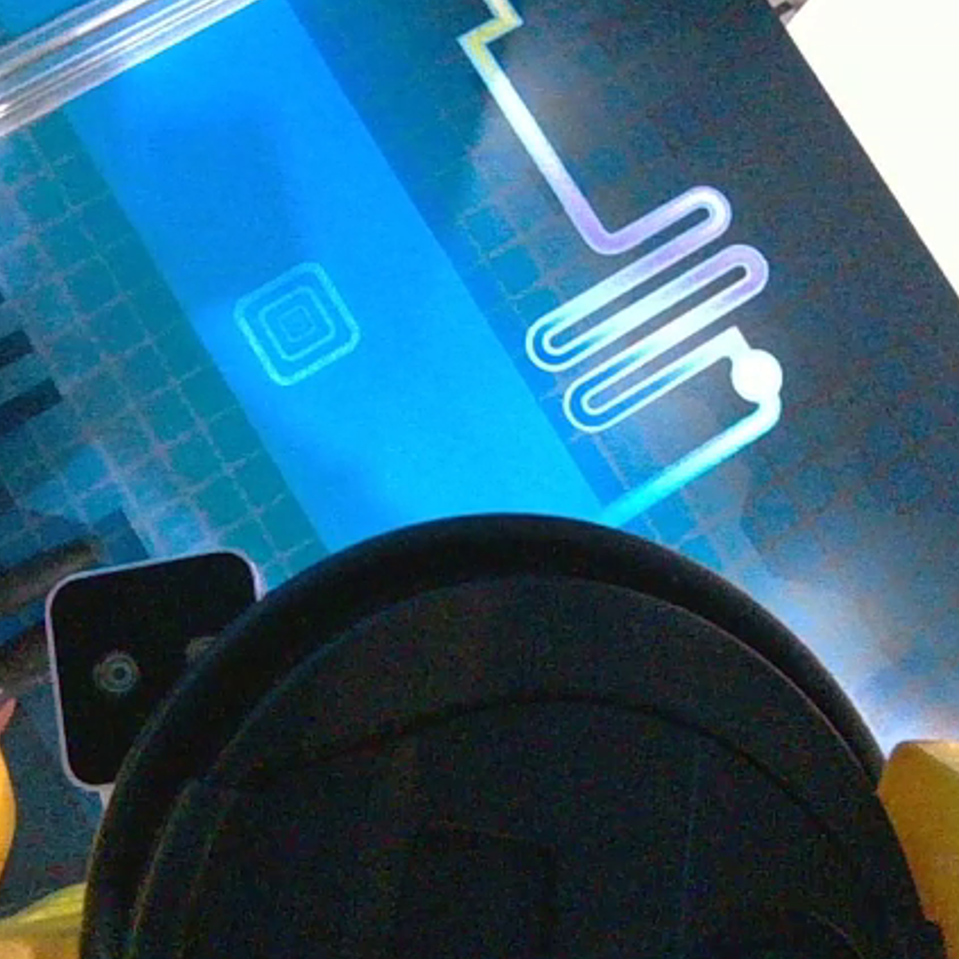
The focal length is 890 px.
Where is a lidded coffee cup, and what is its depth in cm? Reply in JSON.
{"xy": [495, 690], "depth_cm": 8.2}
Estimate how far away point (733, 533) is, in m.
0.656
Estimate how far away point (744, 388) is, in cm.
66.7
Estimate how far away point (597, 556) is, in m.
0.092
